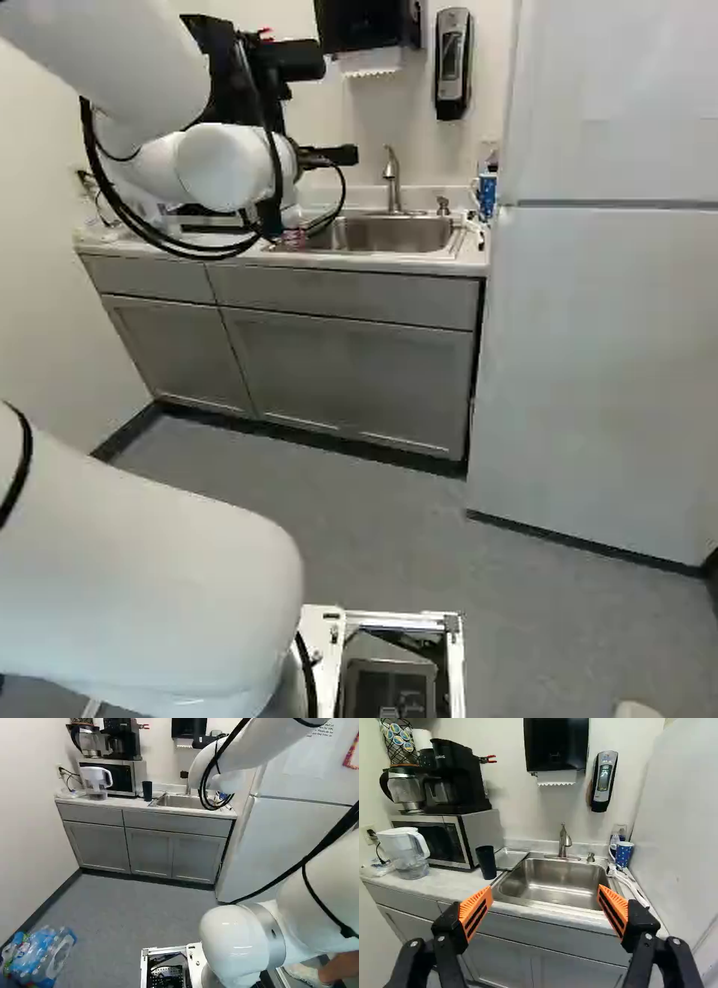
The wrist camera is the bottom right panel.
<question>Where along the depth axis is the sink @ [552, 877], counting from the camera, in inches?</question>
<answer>Roughly 38.0 in.</answer>
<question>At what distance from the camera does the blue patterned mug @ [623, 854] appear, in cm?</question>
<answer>Roughly 77.5 cm.</answer>
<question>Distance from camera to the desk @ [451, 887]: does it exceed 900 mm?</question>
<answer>No.</answer>
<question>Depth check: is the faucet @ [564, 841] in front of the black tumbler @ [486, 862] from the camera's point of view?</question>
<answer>No.</answer>
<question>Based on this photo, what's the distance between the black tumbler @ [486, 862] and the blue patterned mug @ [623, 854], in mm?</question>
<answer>Roughly 758 mm.</answer>
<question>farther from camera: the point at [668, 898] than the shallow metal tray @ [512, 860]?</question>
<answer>No.</answer>
